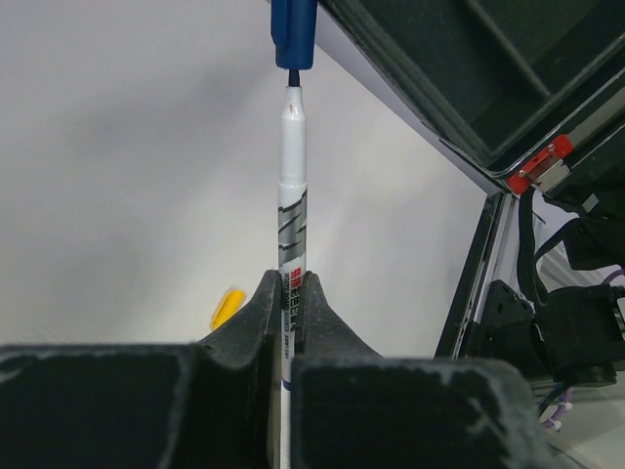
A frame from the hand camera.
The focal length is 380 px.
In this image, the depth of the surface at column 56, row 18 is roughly 15 inches.
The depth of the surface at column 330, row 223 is 17 inches.
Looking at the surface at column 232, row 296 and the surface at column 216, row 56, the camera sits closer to the surface at column 232, row 296.
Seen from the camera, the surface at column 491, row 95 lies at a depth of 4 inches.
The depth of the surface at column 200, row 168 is 15 inches.
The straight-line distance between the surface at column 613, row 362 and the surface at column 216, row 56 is 20 inches.
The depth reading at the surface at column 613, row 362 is 13 inches.
